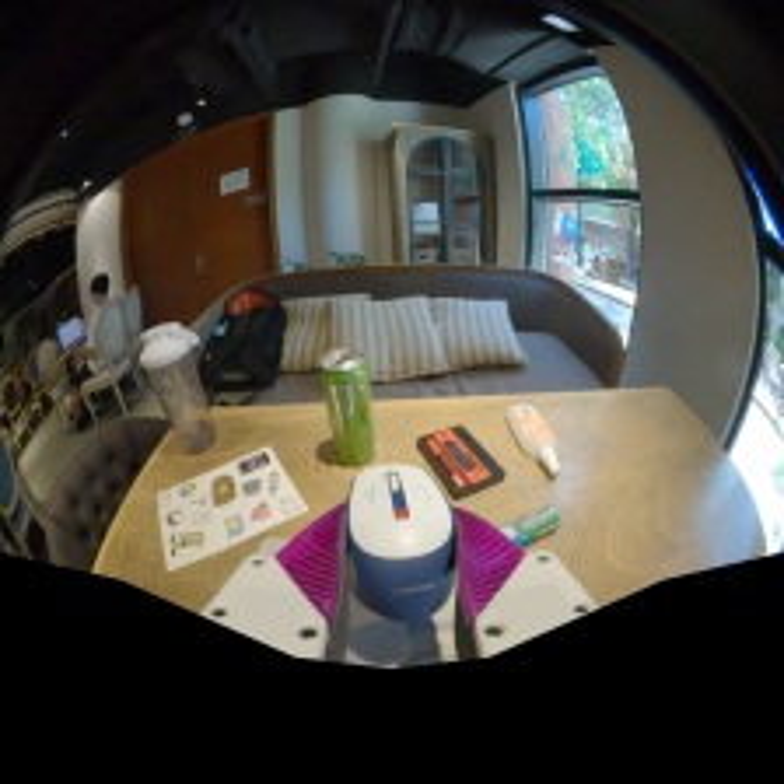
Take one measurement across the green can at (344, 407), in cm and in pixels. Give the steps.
Real size: about 5.2 cm
Opposite edges: (328, 409), (370, 405)
Size in pixels = sqrt((370 - 328)^2 + (409 - 405)^2) = 42 px
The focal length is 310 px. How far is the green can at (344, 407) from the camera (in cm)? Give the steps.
Depth = focal length * real size / size in pixels = 310 * 5.2 / 42 = 38.4 cm
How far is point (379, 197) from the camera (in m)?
2.32
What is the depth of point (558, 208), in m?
1.61
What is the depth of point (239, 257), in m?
2.42
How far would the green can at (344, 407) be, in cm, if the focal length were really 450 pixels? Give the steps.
Depth = focal length * real size / size in pixels = 450 * 5.2 / 42 = 55.7 cm
